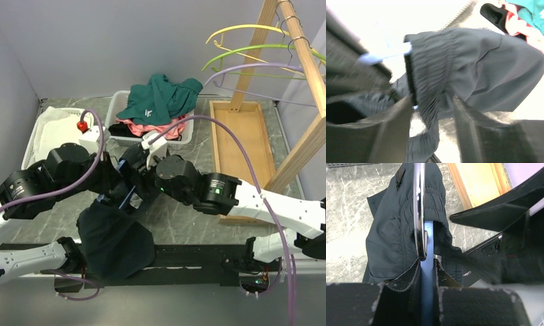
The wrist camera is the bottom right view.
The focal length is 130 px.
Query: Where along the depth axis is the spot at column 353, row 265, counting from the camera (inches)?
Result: 15.5 inches
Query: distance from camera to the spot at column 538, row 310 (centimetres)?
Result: 66.6 centimetres
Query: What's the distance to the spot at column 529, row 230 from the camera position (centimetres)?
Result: 12.5 centimetres
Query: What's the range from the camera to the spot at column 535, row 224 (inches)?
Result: 4.7 inches
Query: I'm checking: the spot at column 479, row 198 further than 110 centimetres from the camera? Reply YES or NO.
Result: NO
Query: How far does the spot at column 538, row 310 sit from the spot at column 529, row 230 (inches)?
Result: 30.5 inches
